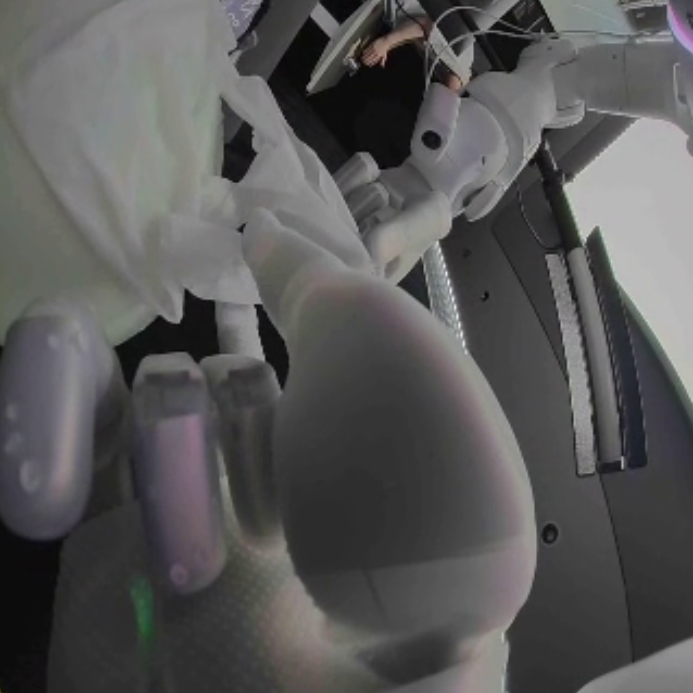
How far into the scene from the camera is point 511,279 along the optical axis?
6.017ft

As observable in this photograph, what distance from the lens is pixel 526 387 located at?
1437mm

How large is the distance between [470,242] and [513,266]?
0.589m

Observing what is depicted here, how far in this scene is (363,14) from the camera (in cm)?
96.5

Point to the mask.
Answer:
[187,131]

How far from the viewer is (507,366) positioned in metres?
1.602

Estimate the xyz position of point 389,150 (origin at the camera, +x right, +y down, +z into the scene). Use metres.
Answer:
(0.418, -1.363, 2.345)

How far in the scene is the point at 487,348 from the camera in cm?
177.9

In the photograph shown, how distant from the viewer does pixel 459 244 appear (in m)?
2.498

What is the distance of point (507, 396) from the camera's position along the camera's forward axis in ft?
4.984

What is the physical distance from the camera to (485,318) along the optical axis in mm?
1902

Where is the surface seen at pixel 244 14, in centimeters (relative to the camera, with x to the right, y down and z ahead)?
(-10.4, -30.3, 23.1)
